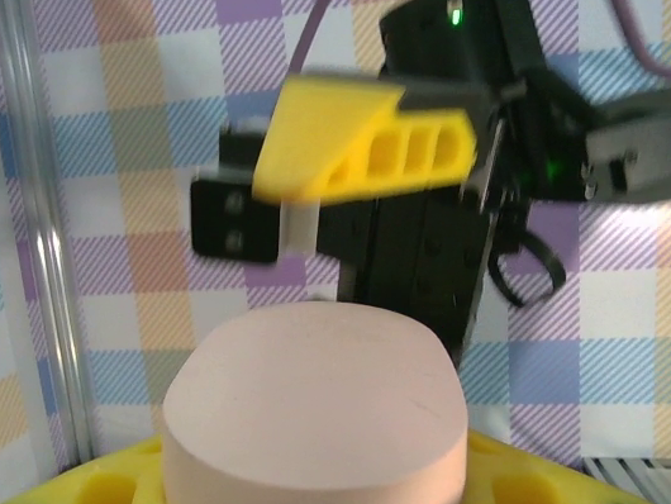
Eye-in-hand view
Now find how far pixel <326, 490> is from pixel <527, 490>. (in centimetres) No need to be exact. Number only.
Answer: 3
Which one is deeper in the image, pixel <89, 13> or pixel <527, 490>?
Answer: pixel <89, 13>
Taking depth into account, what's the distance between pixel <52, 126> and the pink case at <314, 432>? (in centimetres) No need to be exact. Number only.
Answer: 79
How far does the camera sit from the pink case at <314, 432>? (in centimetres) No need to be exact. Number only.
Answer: 6
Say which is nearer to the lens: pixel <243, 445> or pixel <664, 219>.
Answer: pixel <243, 445>
